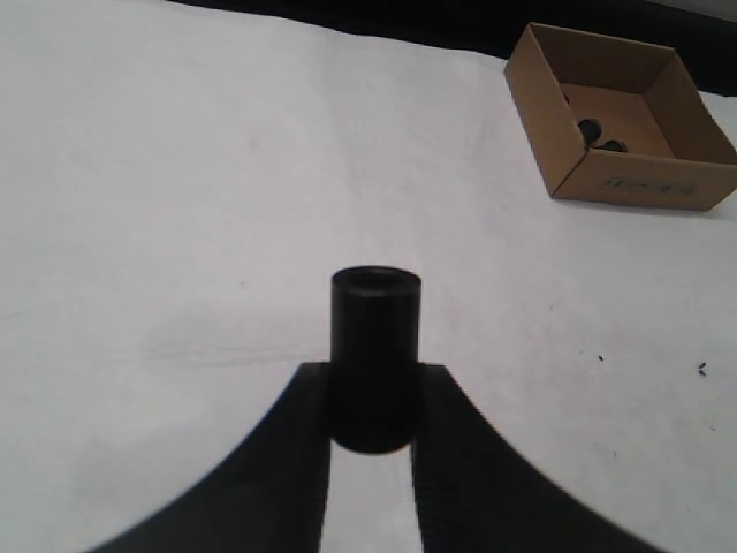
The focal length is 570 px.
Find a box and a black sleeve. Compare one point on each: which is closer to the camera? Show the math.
Box: at (622, 183), depth ≈ 41.7 cm
Black sleeve: at (373, 345), depth ≈ 10.8 cm
Depths: 10.8 < 41.7
Closer: black sleeve
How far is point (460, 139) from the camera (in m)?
0.434
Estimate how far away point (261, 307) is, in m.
0.310
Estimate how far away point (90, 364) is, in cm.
26.9
